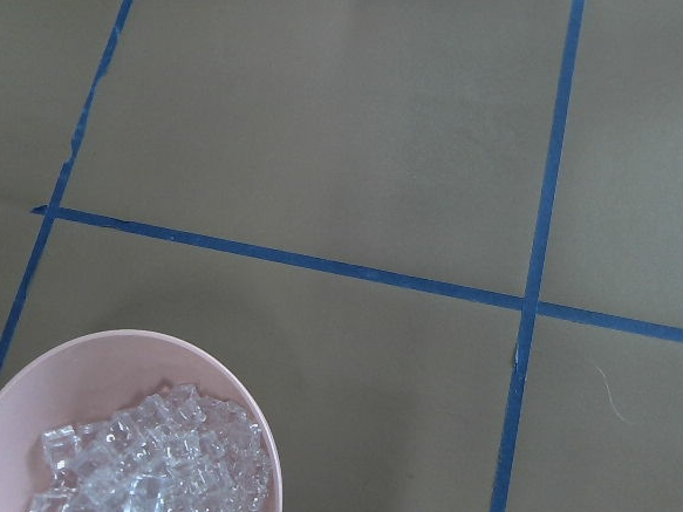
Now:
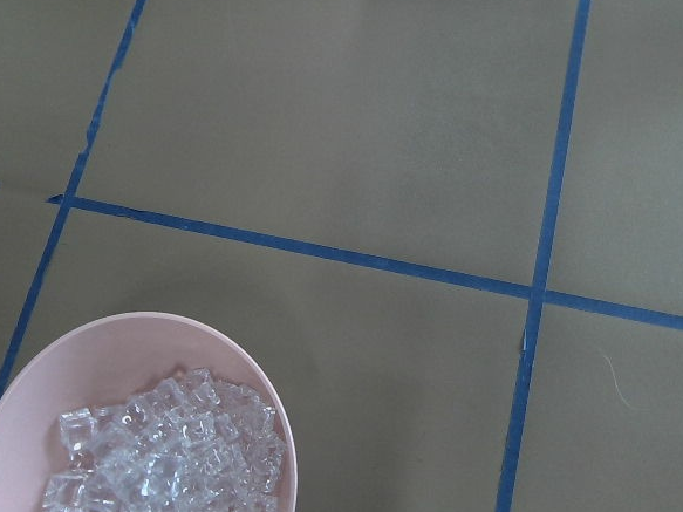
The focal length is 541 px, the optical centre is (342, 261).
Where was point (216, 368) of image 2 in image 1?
[202, 384]
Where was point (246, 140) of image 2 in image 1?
[233, 148]
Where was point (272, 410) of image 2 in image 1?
[258, 428]
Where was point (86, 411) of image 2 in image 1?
[69, 429]
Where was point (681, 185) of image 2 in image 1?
[676, 193]
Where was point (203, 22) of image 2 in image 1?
[189, 28]
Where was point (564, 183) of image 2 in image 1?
[557, 191]
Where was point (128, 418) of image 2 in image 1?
[111, 437]
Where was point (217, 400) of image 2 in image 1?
[203, 417]
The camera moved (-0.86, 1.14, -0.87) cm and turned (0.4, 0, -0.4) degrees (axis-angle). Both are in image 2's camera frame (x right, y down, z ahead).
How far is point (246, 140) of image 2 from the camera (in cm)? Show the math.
In image 1: (233, 148)
Lens distortion: small
Without the rotation = (233, 148) rotated by (-0.4, 0, 0.4) degrees = (234, 151)
Shift in x = 234 − 246 = -12 px
Pixels from centre = 234 − 342 = -108 px
Depth = (focal length × move right − pixels from centre × move ahead) / shift = (541 × (-0.86) − (-108) × (-0.87)) / (-12) = (-465.26 − 93.96) / (-12) = -559.22 / (-12) = 46.6 cm
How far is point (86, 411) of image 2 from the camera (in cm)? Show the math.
In image 1: (69, 429)
Lens distortion: small
Without the rotation = (69, 429) rotated by (-0.4, 0, 0.4) degrees = (67, 431)
Shift in y = 431 − 411 = 20 px
Pixels from centre = 431 − 261 = 170 px
Depth = (focal length × move down − pixels from centre × move ahead) / shift = (541 × 1.14 − 170 × (-0.87)) / 20 = (616.74 − (-147.9)) / 20 = 764.64 / 20 = 38.2 cm
